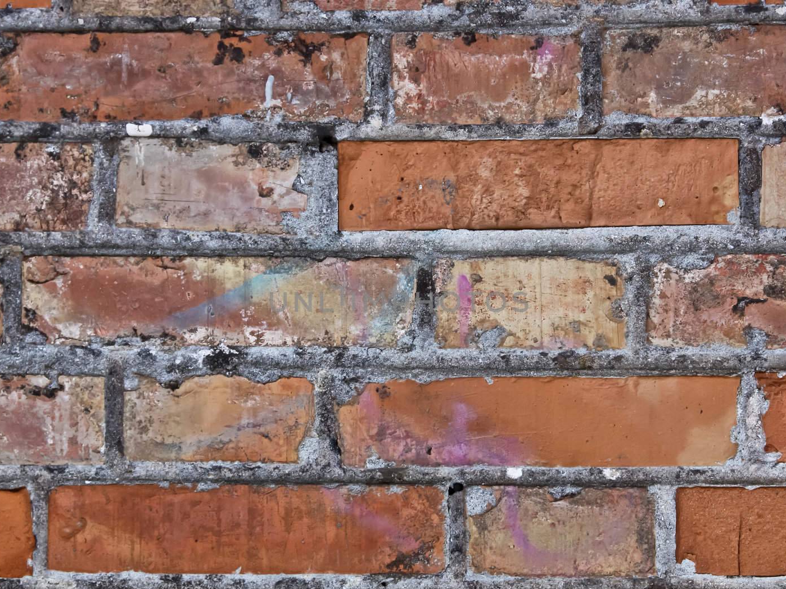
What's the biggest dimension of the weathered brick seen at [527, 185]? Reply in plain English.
Around 23.5cm, longest side.
